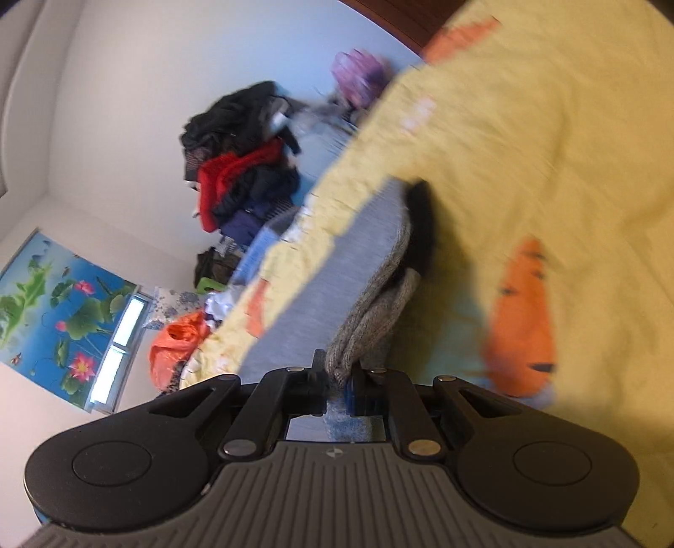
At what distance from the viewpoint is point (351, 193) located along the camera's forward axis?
43.0 cm

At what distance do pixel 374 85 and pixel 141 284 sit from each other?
2.488m

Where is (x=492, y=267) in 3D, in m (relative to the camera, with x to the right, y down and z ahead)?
(0.099, -0.010, 0.177)

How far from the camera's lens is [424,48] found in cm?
158.5

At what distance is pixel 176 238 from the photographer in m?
2.708

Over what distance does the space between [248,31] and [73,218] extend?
2.376 m

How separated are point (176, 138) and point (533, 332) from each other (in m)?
2.587

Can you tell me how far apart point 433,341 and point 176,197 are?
107.69 inches

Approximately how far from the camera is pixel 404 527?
3.7cm

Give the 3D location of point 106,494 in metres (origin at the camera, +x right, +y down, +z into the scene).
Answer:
(-0.039, 0.037, 0.034)

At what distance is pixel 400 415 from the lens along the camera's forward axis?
0.229ft

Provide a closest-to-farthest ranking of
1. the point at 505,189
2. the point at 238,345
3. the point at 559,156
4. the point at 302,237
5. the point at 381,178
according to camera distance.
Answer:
1. the point at 559,156
2. the point at 505,189
3. the point at 381,178
4. the point at 302,237
5. the point at 238,345

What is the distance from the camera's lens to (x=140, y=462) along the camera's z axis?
0.146ft

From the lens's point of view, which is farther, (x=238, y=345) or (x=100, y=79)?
(x=100, y=79)

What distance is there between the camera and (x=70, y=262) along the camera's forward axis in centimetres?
207.6

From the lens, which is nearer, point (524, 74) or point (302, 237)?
point (524, 74)

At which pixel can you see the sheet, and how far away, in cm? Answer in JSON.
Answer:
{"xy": [526, 147], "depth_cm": 17.8}

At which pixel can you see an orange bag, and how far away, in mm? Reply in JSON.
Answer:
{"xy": [177, 342], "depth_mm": 1006}

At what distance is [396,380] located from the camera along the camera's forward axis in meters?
0.091
